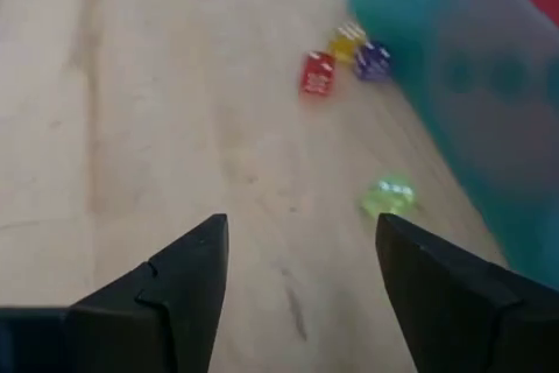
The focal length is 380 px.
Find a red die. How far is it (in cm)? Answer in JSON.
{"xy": [316, 82], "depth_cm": 17.2}
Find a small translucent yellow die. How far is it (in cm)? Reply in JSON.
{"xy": [349, 39], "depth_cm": 18.8}
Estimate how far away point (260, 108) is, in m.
0.166
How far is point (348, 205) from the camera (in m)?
0.143
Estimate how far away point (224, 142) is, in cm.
15.4
